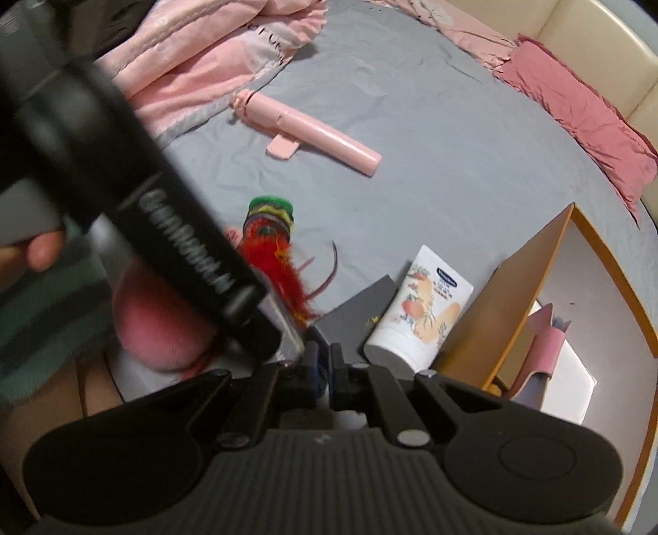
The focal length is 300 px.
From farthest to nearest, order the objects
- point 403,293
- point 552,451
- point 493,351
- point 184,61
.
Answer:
point 184,61 → point 403,293 → point 493,351 → point 552,451

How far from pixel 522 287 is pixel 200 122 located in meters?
0.36

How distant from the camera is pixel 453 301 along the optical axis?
21.7 centimetres

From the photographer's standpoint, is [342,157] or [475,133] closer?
[342,157]

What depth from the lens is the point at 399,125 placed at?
1.274 feet

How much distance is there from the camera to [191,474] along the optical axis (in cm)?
4.3

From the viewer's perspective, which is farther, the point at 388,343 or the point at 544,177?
the point at 544,177

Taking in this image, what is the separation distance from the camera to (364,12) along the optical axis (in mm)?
671

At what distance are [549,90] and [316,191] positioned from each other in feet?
3.09

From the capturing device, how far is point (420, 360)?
17.7cm

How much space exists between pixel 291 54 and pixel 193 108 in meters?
0.22

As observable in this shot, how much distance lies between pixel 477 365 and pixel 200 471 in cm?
14.3

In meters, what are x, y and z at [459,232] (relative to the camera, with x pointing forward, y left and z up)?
(0.317, -0.152, 0.048)

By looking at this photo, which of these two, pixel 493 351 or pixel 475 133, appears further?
pixel 475 133

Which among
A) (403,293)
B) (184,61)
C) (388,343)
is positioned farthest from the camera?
(184,61)

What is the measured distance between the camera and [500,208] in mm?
357

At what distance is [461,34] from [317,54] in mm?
680

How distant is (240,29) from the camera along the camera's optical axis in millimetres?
311

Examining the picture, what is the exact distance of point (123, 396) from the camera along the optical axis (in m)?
0.18

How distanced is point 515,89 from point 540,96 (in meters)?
0.10

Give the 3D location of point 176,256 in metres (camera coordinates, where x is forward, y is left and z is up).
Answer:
(0.061, 0.031, 0.004)

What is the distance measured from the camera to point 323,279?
0.26 m

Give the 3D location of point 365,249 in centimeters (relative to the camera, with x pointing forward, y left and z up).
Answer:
(28.1, -4.0, 2.4)
